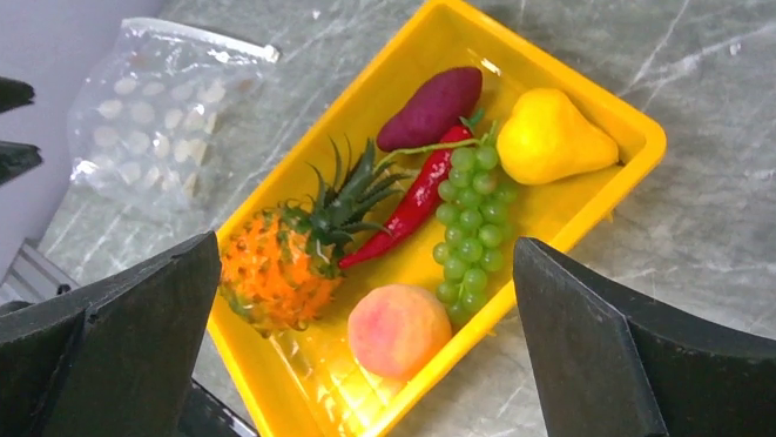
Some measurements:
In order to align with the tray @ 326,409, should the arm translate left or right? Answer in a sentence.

Relative to the end effector, the tray @ 326,409 falls on the left.

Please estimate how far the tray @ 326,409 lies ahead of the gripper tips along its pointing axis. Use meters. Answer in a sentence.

The gripper's remaining advance to be level with the tray @ 326,409 is 0.053 m.

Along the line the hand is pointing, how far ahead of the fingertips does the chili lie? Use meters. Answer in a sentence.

To be level with the chili, the gripper must still advance 0.189 m.

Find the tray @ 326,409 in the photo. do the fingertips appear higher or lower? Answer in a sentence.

The fingertips are higher in the photo.

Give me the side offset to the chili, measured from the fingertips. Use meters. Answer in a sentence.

The side offset from the fingertips to the chili works out to 0.031 m right.

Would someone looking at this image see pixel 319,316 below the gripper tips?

Yes.

